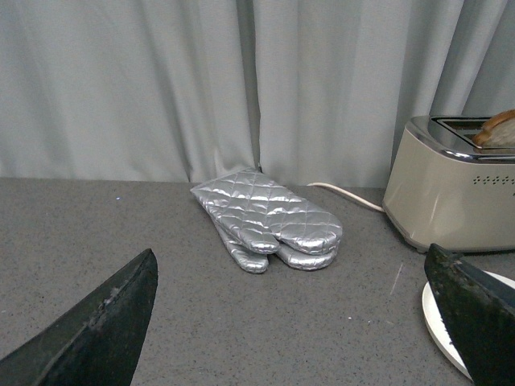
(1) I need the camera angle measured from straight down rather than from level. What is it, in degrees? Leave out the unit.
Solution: 58
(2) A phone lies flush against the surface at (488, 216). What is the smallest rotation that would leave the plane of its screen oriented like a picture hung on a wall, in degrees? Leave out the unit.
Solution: 2
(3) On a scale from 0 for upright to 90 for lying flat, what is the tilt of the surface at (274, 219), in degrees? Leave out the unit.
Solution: 80
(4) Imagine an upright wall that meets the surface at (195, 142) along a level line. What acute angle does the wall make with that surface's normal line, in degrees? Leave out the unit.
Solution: 90
